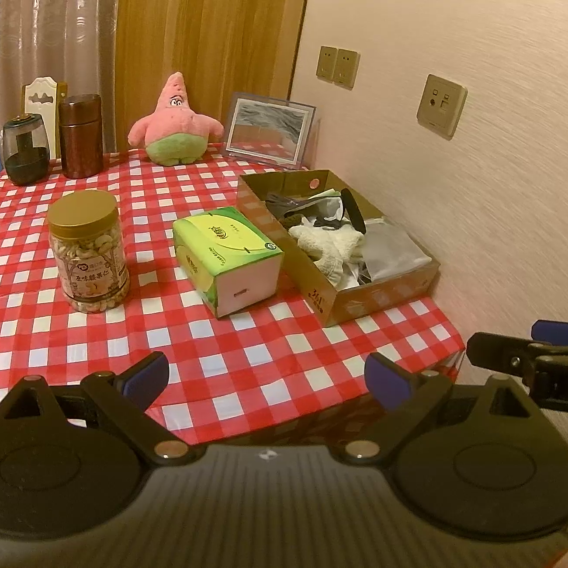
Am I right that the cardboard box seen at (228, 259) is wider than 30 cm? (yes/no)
No
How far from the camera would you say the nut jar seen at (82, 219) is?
About 32.6 cm
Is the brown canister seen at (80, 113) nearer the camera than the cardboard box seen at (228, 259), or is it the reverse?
The cardboard box
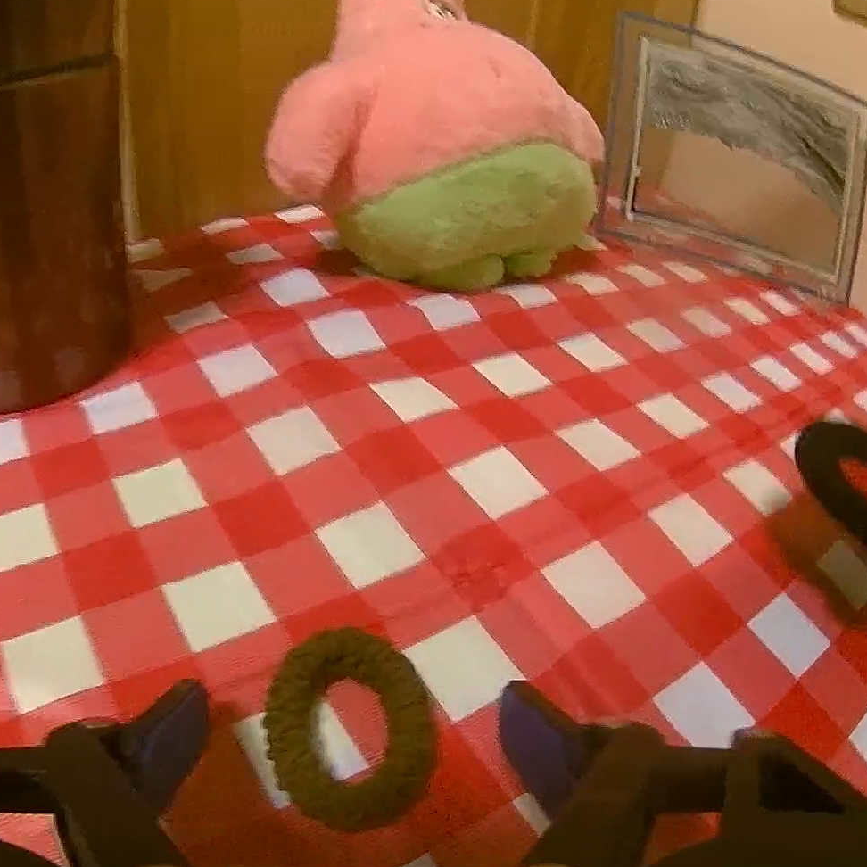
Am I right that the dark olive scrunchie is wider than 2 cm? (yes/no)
Yes
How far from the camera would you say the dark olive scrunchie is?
About 18.3 cm
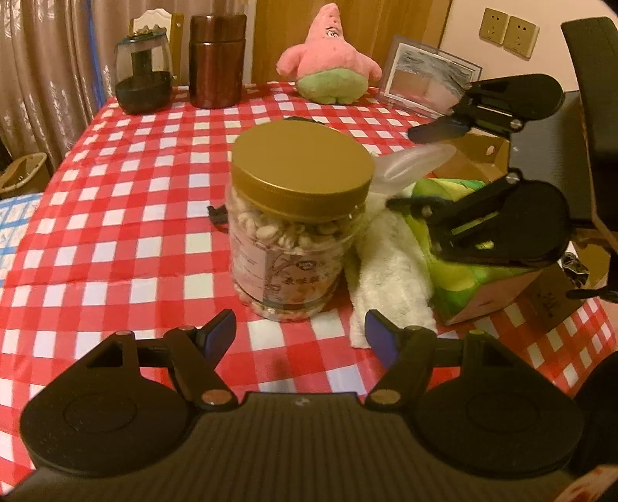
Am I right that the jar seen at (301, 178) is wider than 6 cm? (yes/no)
Yes
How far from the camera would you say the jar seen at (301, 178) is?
About 15.7 cm
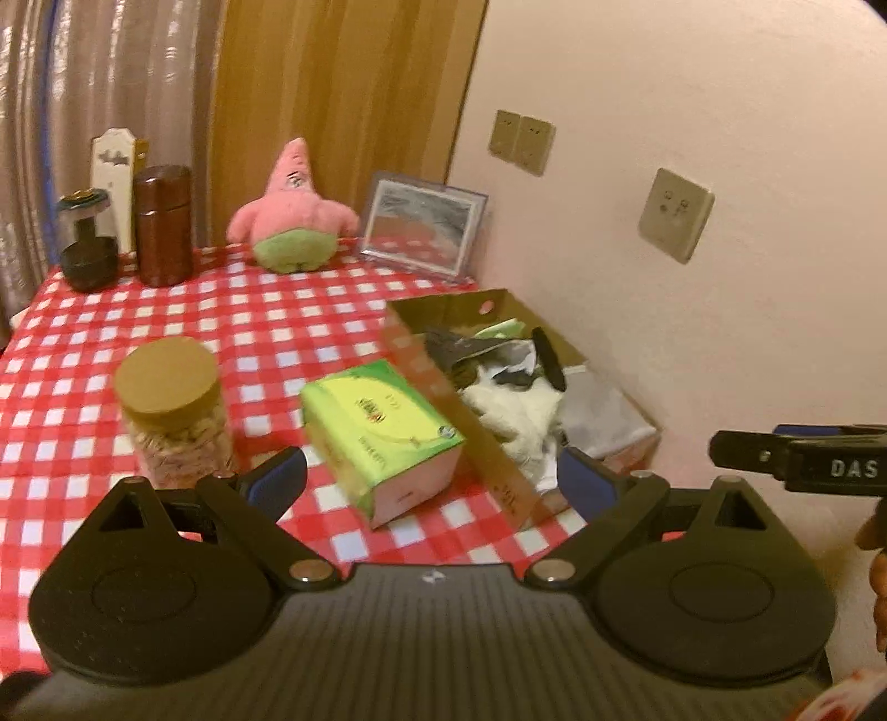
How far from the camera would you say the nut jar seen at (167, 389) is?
About 26.6 cm
